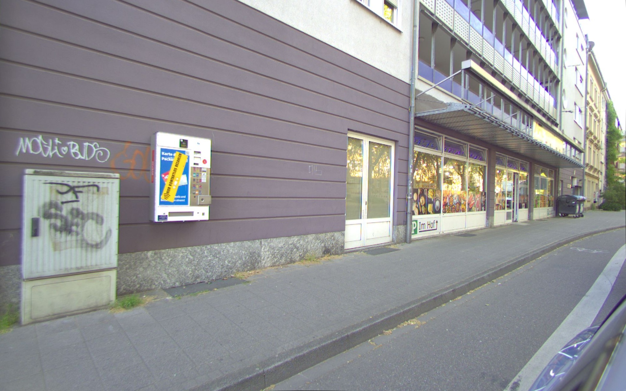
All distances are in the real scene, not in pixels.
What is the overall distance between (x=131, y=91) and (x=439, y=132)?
8640 millimetres

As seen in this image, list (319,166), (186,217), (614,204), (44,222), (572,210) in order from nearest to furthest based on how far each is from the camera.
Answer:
(44,222), (186,217), (319,166), (572,210), (614,204)

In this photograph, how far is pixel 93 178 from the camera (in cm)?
330

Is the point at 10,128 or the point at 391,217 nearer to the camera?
the point at 10,128

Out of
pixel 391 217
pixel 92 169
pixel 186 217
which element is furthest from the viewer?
pixel 391 217

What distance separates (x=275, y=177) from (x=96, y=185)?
8.43ft

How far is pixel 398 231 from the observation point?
796 cm

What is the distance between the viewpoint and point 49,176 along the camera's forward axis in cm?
305

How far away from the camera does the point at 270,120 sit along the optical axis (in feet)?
17.1

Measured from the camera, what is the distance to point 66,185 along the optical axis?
3133 mm

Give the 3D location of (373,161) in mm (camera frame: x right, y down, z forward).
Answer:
(1473, -663, 7412)

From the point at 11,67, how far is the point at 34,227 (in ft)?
4.90

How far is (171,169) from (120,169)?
544 millimetres

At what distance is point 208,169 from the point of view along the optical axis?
4.17 meters

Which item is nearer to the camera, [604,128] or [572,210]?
[572,210]

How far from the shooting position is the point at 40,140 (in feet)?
10.7

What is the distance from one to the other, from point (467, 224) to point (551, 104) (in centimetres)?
1405

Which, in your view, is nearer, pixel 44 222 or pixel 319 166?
pixel 44 222

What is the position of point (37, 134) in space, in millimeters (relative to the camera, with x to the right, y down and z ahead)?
(-2722, -555, 3242)

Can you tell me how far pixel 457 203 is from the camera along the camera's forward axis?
412 inches

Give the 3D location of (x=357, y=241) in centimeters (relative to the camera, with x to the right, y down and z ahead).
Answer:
(105, 105, 704)

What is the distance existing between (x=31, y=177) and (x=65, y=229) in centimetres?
55

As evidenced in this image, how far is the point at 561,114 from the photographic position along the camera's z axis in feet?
69.9
